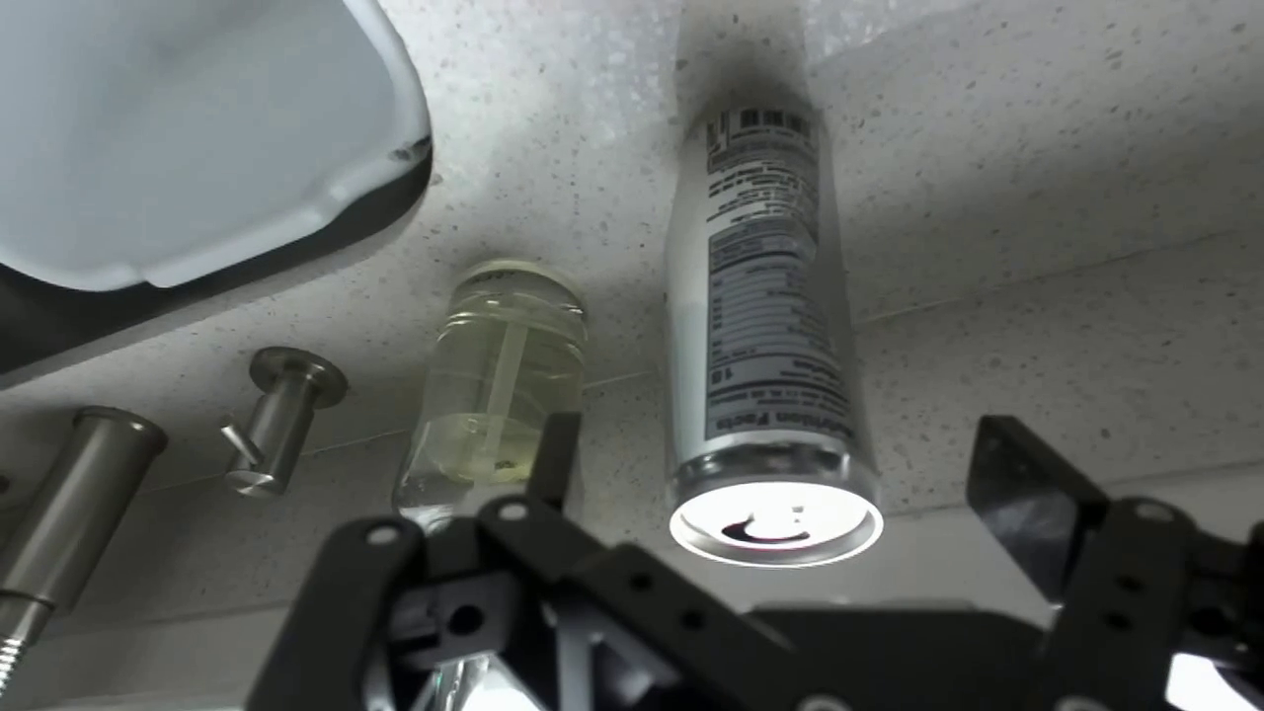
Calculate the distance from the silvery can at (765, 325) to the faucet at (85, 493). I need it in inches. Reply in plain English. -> My estimate is 17.7 inches.
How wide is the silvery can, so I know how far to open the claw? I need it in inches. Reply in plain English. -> Best guess: 2.1 inches.
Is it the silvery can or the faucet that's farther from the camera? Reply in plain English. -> The faucet lies farther out.
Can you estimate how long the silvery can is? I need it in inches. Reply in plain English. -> Probably 6.1 inches.
